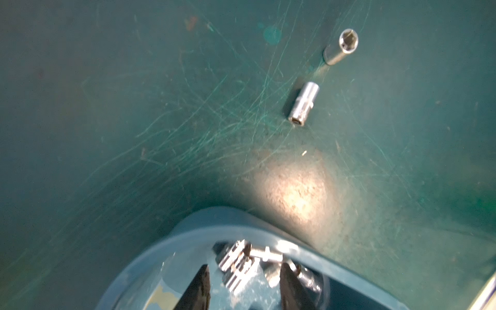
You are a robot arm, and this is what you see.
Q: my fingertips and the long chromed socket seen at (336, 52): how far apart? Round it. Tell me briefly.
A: It's 14 centimetres.
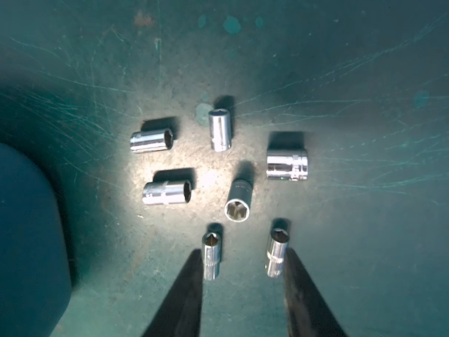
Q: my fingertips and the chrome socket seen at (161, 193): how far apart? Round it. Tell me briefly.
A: It's 7 centimetres.
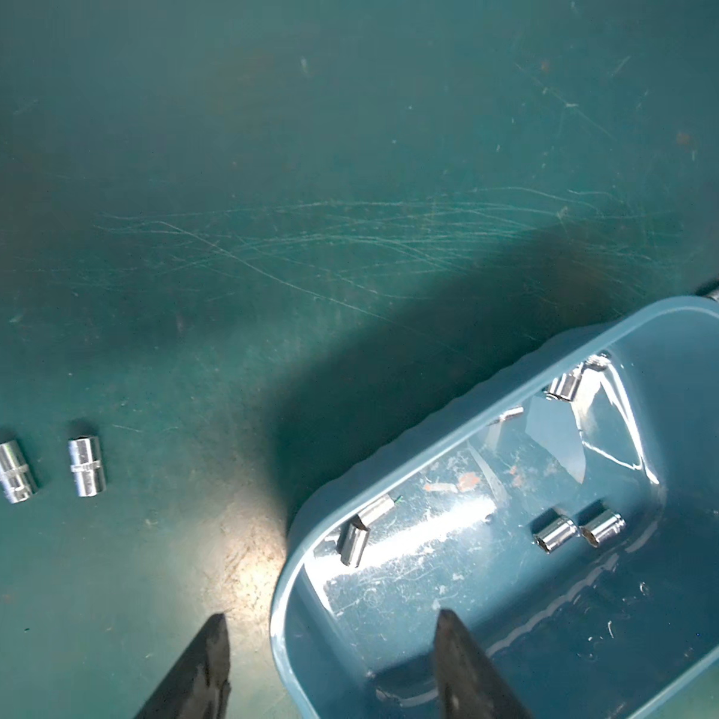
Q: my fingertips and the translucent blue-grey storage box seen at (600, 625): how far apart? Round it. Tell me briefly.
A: It's 20 centimetres.
